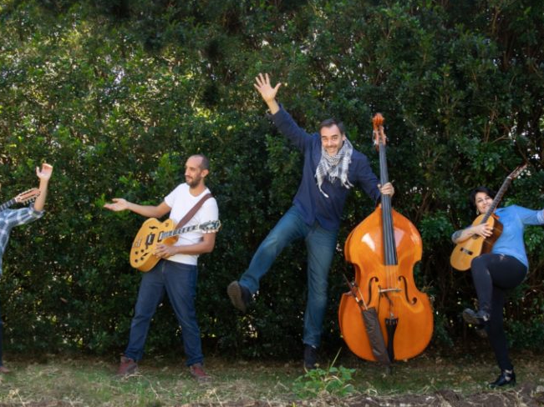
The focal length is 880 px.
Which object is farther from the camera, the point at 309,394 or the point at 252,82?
the point at 252,82

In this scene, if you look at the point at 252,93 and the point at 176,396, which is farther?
the point at 252,93

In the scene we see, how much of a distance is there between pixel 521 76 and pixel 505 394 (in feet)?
10.6

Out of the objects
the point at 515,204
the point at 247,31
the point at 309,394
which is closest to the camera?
the point at 309,394

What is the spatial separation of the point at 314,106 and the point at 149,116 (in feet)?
4.98

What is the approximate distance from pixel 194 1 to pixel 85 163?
251 centimetres

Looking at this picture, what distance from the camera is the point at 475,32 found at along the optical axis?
7729 millimetres

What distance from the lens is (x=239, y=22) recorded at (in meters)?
9.09

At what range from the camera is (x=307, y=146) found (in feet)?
22.8

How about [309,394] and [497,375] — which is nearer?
[309,394]

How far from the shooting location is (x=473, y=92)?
289 inches

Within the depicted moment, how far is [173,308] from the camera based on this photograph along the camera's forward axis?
282 inches

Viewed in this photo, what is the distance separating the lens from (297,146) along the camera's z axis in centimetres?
716

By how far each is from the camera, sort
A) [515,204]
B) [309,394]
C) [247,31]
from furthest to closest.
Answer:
[247,31], [515,204], [309,394]

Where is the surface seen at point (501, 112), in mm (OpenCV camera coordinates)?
(1923, -767, 7479)

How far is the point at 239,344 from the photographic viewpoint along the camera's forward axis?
7.81 m

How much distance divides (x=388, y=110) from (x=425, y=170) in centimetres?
61

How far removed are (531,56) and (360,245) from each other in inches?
107

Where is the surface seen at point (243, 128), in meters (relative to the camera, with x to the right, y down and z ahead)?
(-0.25, -0.66, 7.67)

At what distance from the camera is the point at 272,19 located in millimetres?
8897

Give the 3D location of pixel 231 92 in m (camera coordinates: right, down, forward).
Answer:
(-0.38, -1.05, 8.30)

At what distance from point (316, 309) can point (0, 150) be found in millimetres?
3185

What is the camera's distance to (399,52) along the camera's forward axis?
748cm
